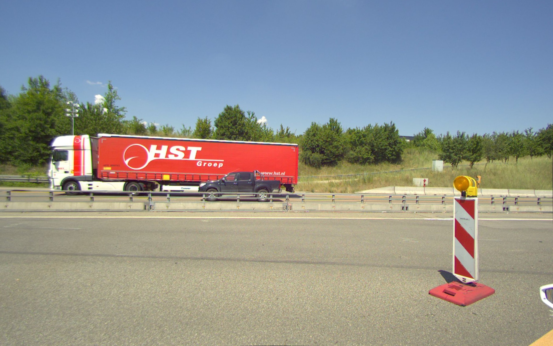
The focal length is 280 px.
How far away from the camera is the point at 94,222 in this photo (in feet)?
26.3

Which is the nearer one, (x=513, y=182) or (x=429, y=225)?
(x=429, y=225)

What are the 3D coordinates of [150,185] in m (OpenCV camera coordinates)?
(-5.47, 0.44, 12.08)

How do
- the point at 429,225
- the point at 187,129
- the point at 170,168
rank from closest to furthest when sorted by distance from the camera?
1. the point at 429,225
2. the point at 170,168
3. the point at 187,129

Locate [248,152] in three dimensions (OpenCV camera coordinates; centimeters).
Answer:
(-218, -160, 2052)

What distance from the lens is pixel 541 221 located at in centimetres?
1065

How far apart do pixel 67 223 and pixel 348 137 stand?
4845 centimetres

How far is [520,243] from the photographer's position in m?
6.66

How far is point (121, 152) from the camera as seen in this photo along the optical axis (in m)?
19.0

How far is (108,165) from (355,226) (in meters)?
17.3

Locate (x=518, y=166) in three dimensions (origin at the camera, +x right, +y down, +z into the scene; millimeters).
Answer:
(34277, -1192, 40561)

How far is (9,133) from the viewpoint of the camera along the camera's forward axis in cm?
3016

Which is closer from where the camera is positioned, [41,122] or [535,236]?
[535,236]

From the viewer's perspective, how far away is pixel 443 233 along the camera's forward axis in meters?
7.67

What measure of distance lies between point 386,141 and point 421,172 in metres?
20.8

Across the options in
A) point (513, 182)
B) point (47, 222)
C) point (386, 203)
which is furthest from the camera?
point (513, 182)

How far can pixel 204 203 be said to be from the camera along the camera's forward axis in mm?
12406

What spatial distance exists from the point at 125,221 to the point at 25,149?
104 ft

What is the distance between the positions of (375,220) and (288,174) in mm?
11740

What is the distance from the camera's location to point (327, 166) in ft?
157

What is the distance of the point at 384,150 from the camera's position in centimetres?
5505

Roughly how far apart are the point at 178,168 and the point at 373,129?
137 ft
